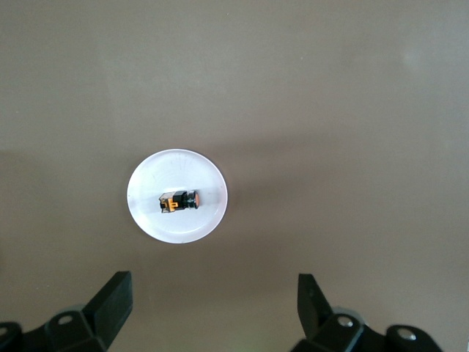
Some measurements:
Question: What does the small white plate measure across? (Unit: centimetres) Tell me briefly.
Answer: Roughly 18.5 centimeters.

